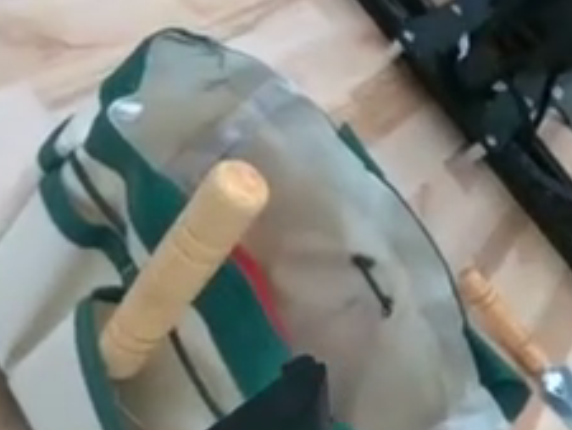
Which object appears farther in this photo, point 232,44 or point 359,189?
point 232,44

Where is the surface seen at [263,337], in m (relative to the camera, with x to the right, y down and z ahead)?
(-0.006, 0.038, 0.260)

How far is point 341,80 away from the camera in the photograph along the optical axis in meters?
0.623

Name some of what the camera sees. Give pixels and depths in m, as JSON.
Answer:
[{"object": "wooden trowel handle", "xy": [184, 268], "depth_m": 0.247}]

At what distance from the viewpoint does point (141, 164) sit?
276 millimetres

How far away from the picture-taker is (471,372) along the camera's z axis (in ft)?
1.051

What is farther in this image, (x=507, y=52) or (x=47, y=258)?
(x=507, y=52)

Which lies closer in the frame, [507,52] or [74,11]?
[74,11]

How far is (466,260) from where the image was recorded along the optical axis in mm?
600

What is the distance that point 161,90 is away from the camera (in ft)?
1.008

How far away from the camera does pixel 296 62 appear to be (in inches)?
23.60

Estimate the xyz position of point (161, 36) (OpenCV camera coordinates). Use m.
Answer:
(-0.041, -0.061, 0.309)

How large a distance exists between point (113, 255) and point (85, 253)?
0.035 ft

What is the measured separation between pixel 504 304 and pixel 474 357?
11.30 inches

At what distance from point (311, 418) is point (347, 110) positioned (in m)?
0.527

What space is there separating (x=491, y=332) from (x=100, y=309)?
363 millimetres

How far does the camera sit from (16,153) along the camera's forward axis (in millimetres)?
428

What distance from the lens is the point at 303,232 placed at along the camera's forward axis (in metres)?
0.358
